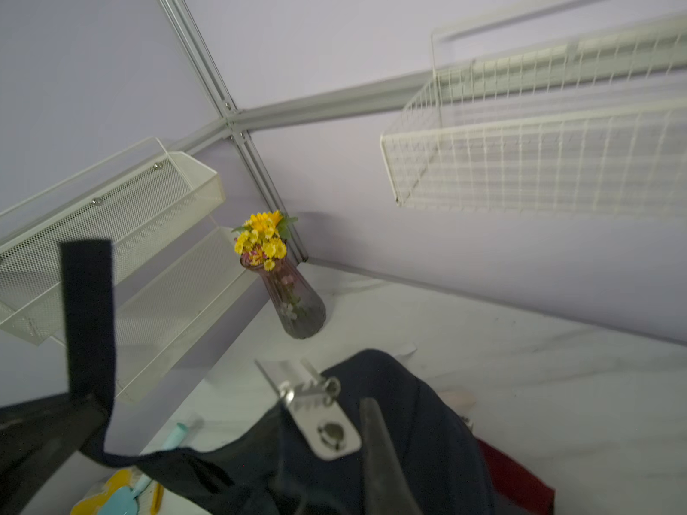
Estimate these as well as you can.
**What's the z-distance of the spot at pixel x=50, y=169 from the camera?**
46.7 centimeters.

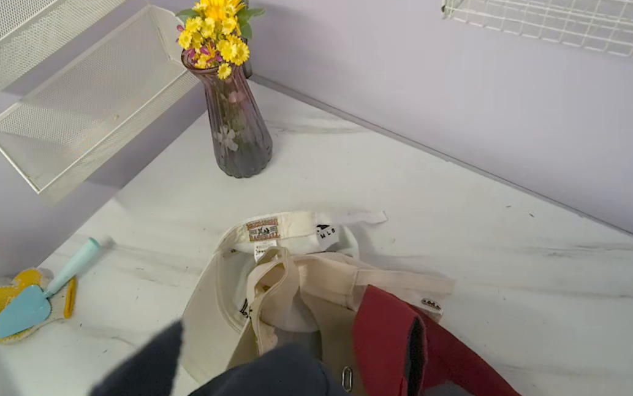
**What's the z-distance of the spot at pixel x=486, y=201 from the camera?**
64.4 centimeters.

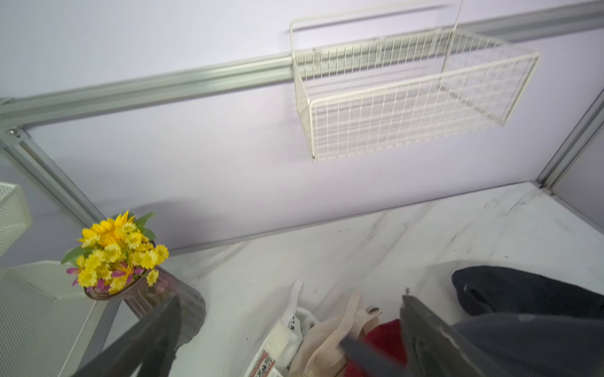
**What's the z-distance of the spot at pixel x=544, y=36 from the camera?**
40.9 centimeters.

